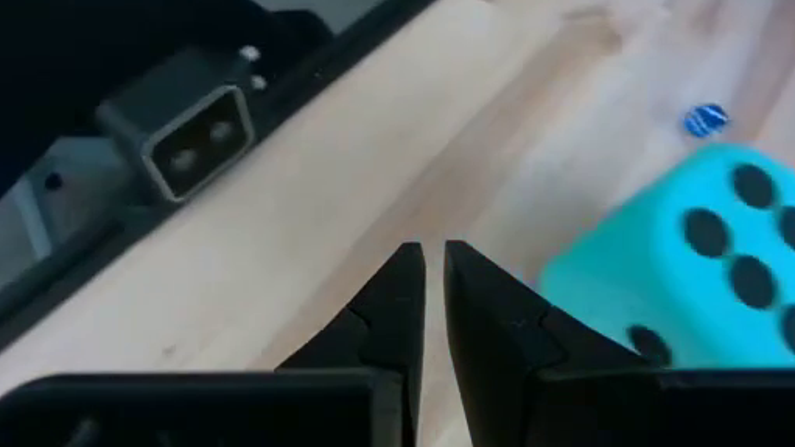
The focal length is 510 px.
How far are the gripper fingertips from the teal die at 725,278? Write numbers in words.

Ten centimetres

